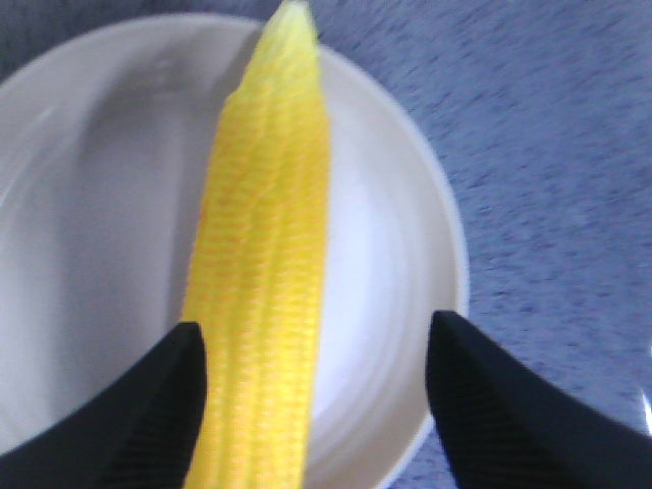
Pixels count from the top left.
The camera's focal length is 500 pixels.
Q1. Moving the white plate seen at (107, 119) which way, right or left, would make it more off-centre in the picture?
A1. left

Q2. If x were measured rightward from the left edge, which of the white plate seen at (107, 119) and the image centre would have the higher x, the centre or the object?
A2. the centre

